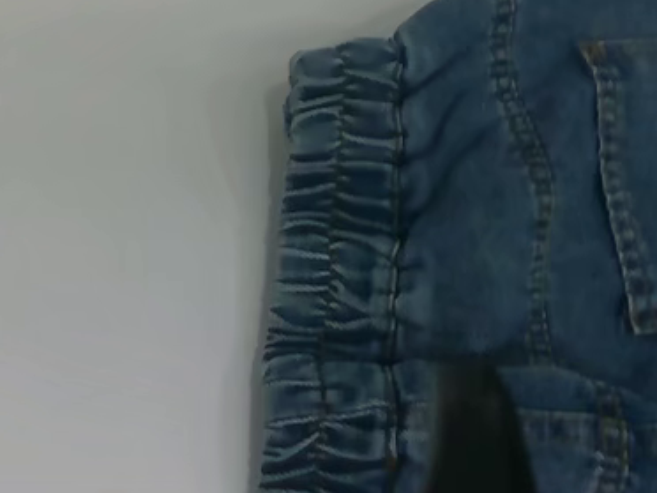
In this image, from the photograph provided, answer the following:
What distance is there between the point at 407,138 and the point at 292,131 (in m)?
0.041

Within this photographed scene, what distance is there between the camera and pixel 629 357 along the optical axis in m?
0.379

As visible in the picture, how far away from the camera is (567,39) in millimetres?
417

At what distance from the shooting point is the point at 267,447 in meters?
0.339

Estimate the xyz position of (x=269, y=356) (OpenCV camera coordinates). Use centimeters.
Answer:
(-1.9, 3.5, 34.9)

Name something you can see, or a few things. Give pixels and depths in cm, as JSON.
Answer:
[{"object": "waistband", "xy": [341, 297], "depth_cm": 35.7}]

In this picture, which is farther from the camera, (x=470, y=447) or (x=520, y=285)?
(x=520, y=285)

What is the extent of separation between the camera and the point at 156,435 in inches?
14.11

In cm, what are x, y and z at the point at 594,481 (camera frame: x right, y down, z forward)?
(8.5, 7.6, 35.6)

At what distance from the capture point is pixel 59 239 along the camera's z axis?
1.209ft

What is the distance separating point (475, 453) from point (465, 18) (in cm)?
31.4

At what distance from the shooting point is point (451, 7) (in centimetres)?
39.8

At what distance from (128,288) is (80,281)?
0.016 metres

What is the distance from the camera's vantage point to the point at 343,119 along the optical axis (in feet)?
1.230

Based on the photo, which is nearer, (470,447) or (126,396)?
(470,447)

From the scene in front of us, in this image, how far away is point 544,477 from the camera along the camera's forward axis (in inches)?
13.83

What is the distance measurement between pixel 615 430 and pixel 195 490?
14.0 centimetres
